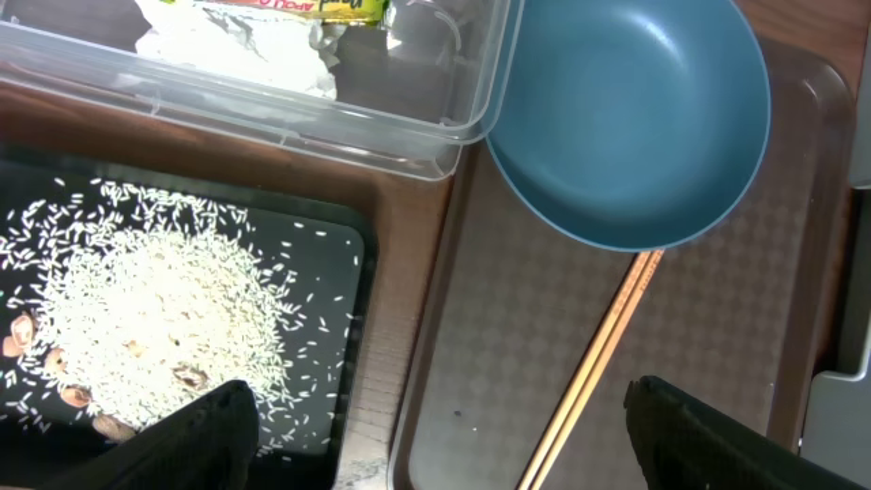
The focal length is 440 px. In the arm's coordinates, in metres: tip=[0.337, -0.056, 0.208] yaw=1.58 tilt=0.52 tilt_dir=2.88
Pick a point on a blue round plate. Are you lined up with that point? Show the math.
Blue round plate: pixel (628, 140)
Going straight down, the gripper lands at: (389, 307)
Gap right in the picture ≈ 0.178 m
Gap up in the picture ≈ 0.126 m
Picture right, in the arm's axes = (cos(yaw), sin(yaw)) = (cos(1.58), sin(1.58)) = (-0.009, 1.000)
Picture up, in the arm's axes = (-sin(yaw), cos(yaw)) = (-1.000, -0.009)
Move = gap right × picture right + gap up × picture up = 0.178 × (-0.009, 1.000) + 0.126 × (-1.000, -0.009) = (-0.128, 0.177) m
New position = tip + move = (0.337, -0.056) + (-0.128, 0.177) = (0.209, 0.121) m
Length of the move = √((-0.128)² + 0.177²) = 0.218 m
Lined up (within 0.02 m)? 0.218 ≥ 0.02, so no
